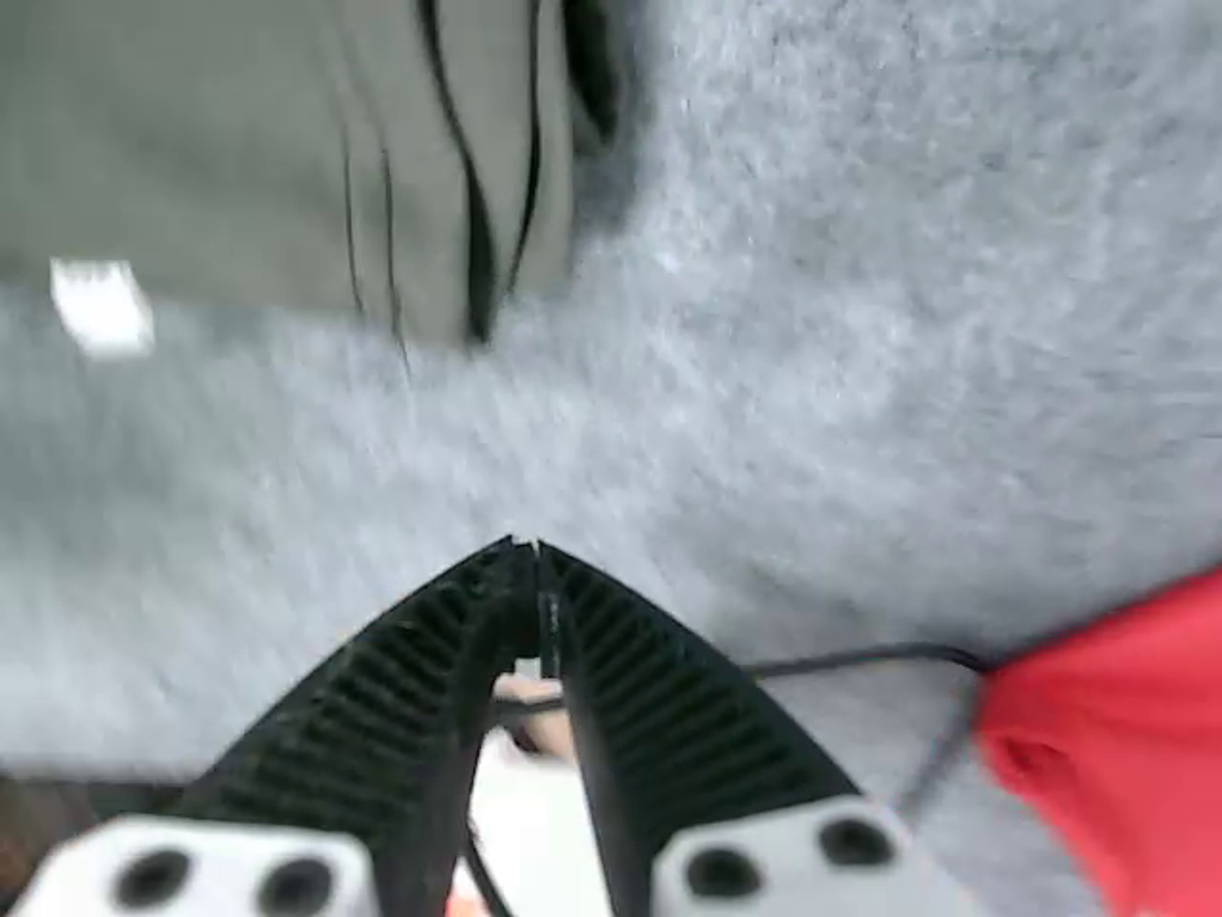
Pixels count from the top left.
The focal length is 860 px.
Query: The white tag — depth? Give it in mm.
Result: 180mm
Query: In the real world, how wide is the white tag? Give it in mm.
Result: 20mm
